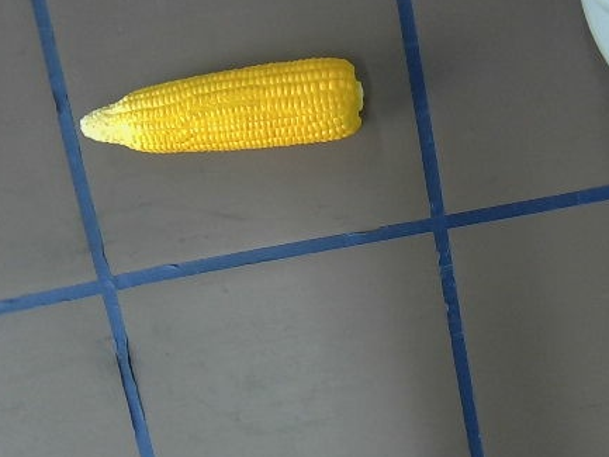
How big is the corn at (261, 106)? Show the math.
Real size ≈ 18.5 cm
Edges: (80, 126), (361, 95)
Apparent size = sqrt((361 - 80)^2 + (126 - 95)^2) = 283 px
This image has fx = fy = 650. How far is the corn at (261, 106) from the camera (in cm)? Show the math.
Depth = focal length * real size / apparent size = 650 * 18.5 / 283 = 42.5 cm
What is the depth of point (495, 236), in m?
0.460
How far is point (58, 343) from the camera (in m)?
0.475
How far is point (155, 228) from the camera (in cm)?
46.1
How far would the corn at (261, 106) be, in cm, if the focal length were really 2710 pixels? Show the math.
Depth = focal length * real size / apparent size = 2710 * 18.5 / 283 = 177.2 cm
